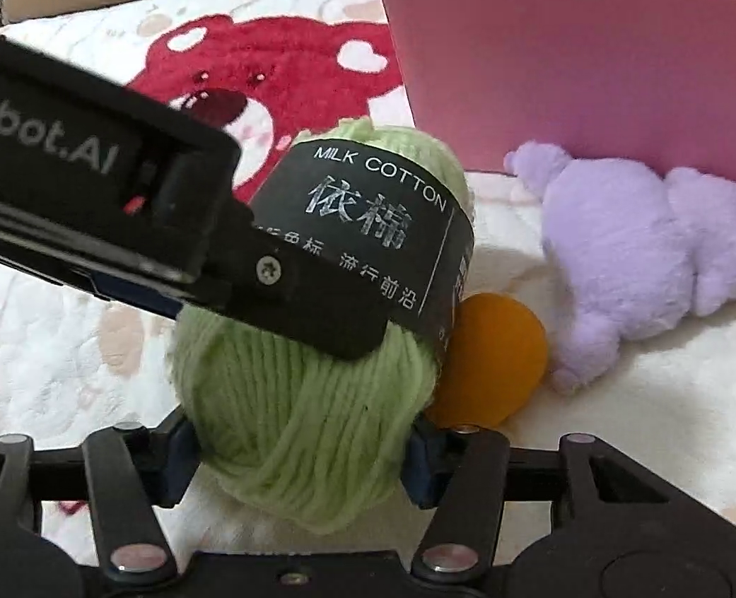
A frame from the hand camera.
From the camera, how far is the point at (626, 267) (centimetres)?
16.2 centimetres
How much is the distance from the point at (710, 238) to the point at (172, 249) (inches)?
7.2 inches
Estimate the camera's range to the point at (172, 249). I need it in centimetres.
5.8 centimetres
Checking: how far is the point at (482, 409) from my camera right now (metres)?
0.157 metres
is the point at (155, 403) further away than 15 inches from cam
no
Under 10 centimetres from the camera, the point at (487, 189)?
no
